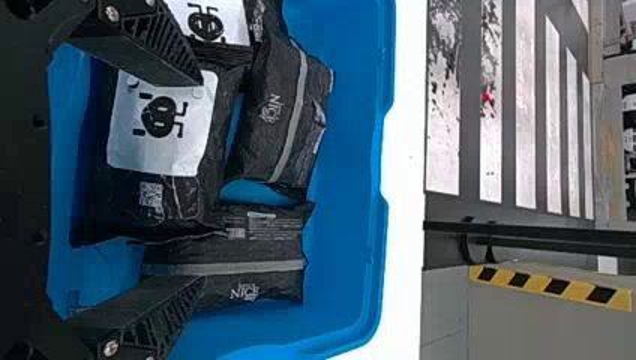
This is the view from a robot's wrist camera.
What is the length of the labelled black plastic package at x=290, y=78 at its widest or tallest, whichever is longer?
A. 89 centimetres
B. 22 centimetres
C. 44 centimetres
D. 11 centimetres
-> D.
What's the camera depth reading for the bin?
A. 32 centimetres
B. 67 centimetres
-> A.
